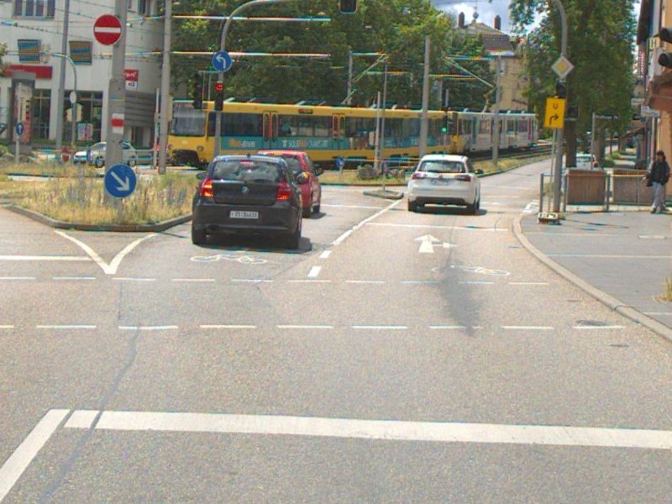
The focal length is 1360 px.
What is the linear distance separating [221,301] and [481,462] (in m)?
6.93

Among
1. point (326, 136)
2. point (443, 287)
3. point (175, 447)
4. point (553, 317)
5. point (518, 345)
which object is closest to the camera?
point (175, 447)

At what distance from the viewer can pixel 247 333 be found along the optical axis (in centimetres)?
1143

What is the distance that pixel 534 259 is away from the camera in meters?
21.0

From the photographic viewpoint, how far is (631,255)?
2124 cm

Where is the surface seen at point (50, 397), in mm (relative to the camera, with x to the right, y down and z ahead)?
(-1738, 843, 8281)

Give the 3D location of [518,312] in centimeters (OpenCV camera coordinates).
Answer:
(182, 57, 1367)

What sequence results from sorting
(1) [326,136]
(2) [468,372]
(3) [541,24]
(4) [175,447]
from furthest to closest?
(1) [326,136]
(3) [541,24]
(2) [468,372]
(4) [175,447]

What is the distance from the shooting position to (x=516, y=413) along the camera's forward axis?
8.27 meters

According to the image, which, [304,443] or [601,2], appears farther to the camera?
[601,2]

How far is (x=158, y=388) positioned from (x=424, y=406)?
170cm

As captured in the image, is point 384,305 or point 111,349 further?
point 384,305

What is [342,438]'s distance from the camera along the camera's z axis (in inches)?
291

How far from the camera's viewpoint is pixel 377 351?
10739 mm

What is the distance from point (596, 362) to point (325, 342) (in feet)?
7.09

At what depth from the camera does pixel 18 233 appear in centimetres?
2208

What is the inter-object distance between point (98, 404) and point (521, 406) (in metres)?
2.60

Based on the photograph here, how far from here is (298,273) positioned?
17.2 meters

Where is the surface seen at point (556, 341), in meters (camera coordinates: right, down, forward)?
(1.88, 0.73, 11.73)

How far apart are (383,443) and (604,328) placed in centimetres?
567

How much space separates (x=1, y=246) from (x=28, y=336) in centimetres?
907

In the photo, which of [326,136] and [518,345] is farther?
[326,136]

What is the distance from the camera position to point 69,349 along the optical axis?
10.3 metres
